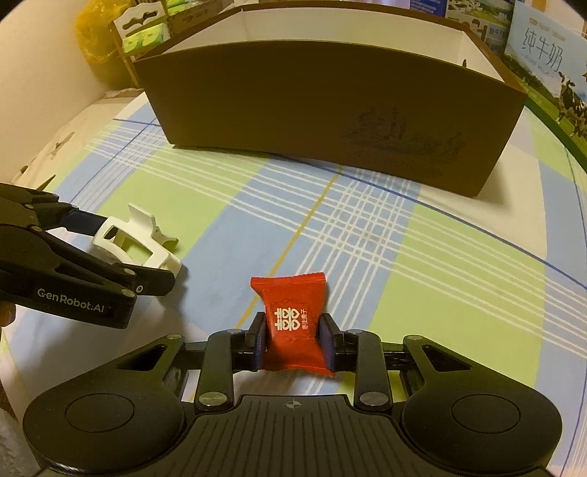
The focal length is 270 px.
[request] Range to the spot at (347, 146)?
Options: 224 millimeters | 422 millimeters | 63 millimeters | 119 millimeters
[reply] 224 millimeters
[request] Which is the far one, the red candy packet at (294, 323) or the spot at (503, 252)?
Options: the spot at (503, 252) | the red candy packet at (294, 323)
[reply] the spot at (503, 252)
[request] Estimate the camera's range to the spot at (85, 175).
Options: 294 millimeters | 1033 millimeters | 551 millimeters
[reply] 294 millimeters
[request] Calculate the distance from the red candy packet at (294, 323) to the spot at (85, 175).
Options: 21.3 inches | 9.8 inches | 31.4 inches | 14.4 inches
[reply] 14.4 inches
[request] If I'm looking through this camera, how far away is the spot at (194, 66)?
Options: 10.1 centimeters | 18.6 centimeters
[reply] 18.6 centimeters
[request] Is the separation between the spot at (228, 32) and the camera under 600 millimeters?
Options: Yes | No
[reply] Yes
